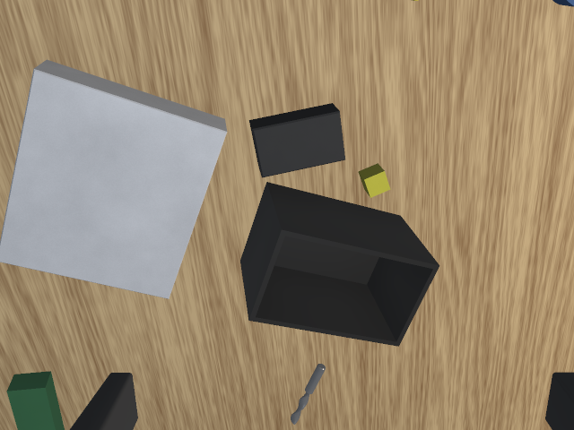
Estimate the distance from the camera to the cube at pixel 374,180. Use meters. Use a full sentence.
Seen from the camera, the cube at pixel 374,180 lies at a depth of 0.417m.

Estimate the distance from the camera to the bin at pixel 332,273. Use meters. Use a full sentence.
Seen from the camera, the bin at pixel 332,273 lies at a depth of 0.468m.

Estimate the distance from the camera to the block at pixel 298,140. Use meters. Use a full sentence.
Seen from the camera, the block at pixel 298,140 lies at a depth of 0.385m.

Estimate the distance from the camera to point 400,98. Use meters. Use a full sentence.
Seen from the camera, point 400,98 lies at a depth of 0.409m.

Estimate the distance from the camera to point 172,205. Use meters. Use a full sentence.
Seen from the camera, point 172,205 lies at a depth of 0.383m.

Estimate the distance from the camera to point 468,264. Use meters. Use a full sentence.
Seen from the camera, point 468,264 lies at a depth of 0.491m.

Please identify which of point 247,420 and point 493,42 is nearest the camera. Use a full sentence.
Of point 247,420 and point 493,42, the one in front from the camera's view is point 493,42.

